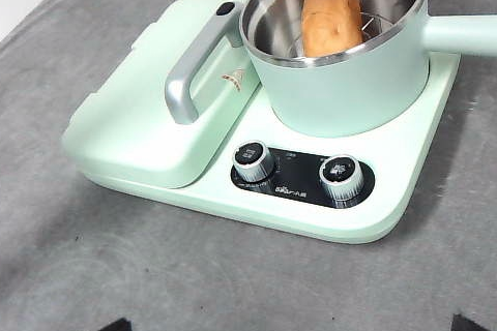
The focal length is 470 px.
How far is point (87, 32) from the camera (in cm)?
78.9
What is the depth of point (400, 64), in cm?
37.1
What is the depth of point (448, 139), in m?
0.449
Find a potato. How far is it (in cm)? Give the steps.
Pixel: (331, 19)
Edges: (301, 20), (361, 14)
Span in pixels = √((361 − 301)² + (20 − 14)²) = 60 px
Real span ≈ 5.1 cm
Depth = focal length × real span / span in pixels = 470 × 5.1 / 60 = 40.0 cm
